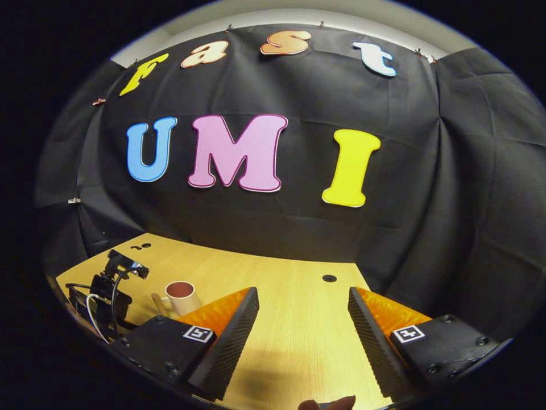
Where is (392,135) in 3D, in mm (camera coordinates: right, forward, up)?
(442, 538, 311)

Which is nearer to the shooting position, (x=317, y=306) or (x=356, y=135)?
(x=317, y=306)

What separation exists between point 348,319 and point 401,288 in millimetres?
341

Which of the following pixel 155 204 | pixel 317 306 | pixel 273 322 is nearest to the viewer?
pixel 273 322

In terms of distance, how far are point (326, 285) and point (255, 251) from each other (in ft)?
1.153

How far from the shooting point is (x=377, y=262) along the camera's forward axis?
0.650 meters

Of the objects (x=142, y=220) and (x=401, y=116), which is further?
(x=142, y=220)

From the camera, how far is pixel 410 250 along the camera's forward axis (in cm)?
53.8

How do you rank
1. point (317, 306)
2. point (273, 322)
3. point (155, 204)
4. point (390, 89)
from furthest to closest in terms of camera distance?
point (155, 204) → point (390, 89) → point (317, 306) → point (273, 322)

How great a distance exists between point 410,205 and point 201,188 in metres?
0.875

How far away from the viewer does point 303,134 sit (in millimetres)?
584

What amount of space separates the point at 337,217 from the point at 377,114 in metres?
0.492

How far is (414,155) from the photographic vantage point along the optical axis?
54.3cm

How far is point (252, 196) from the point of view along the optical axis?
2.246ft

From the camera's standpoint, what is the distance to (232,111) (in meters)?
0.586

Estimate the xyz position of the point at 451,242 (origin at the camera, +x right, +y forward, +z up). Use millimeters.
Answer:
(608, 383, -147)

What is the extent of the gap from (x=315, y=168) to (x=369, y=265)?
0.528 m

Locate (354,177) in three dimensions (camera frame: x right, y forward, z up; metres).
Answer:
(0.291, 0.601, 0.115)

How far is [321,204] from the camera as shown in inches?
25.90

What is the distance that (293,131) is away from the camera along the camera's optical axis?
586mm

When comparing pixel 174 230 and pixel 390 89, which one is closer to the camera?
pixel 390 89

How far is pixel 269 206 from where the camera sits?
0.688 meters

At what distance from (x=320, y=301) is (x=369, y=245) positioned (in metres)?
0.386
